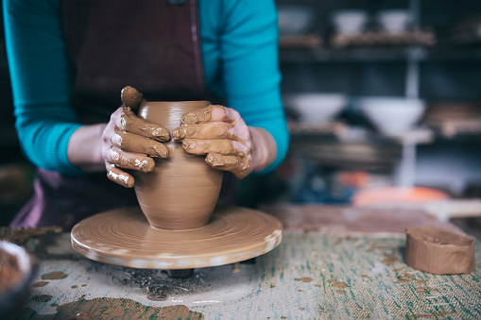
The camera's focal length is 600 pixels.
**Taking depth into account, what's the distance between the clay vase at pixel (177, 176) and the pottery wheel at pixel (176, 244)?
a) 20 cm
b) 10 cm**
b

**The clay vase closer than 40 cm to the lens?
a) No
b) Yes**
a

**how far apart the white bowl on shelf at pixel (392, 113) and the lump of clay at pixel (438, 251)
a) 114 cm
b) 63 cm**
a

**For this image, determine the depth of the white bowl on shelf at pixel (392, 113).
a) 417 cm
b) 910 cm
c) 191 cm
d) 88 cm**
c

